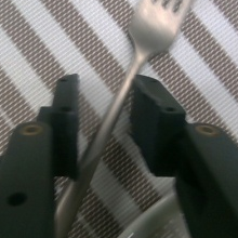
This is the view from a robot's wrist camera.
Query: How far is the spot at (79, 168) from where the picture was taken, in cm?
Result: Close to 9.7 centimeters.
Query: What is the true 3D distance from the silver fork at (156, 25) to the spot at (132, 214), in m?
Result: Close to 0.087 meters.
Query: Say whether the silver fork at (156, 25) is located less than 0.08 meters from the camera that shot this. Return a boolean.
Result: False
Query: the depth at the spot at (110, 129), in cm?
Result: Roughly 10.5 centimeters.
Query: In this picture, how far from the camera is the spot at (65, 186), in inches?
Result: The depth is 3.6 inches.
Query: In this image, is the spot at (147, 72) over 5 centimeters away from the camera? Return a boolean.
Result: True
